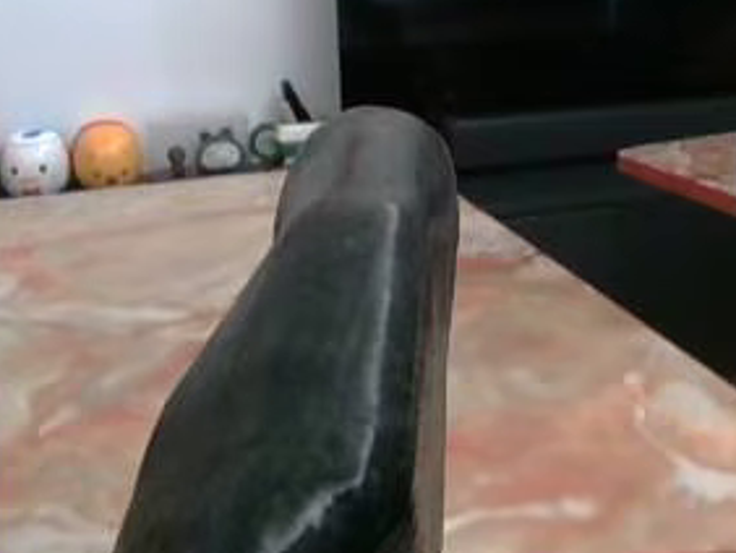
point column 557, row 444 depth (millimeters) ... 521
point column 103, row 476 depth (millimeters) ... 520
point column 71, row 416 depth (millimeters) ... 583
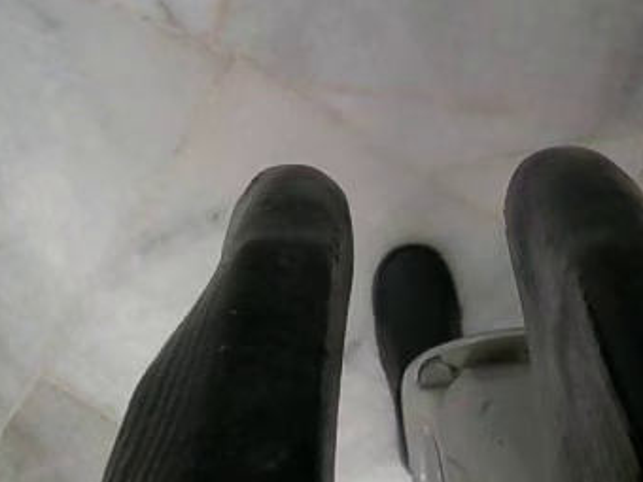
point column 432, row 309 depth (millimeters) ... 622
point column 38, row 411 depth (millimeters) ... 693
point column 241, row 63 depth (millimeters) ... 644
